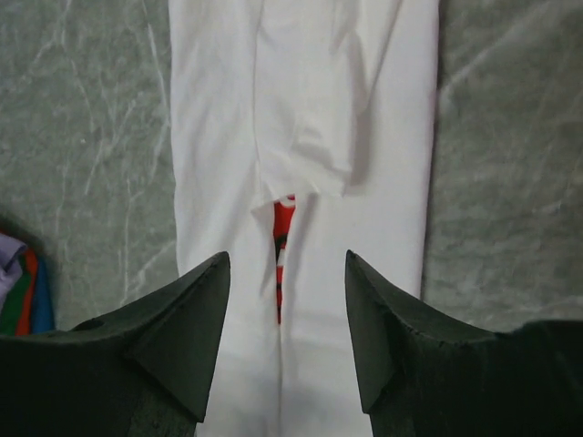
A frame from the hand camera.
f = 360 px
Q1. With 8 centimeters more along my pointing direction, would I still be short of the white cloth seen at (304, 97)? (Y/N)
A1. Y.

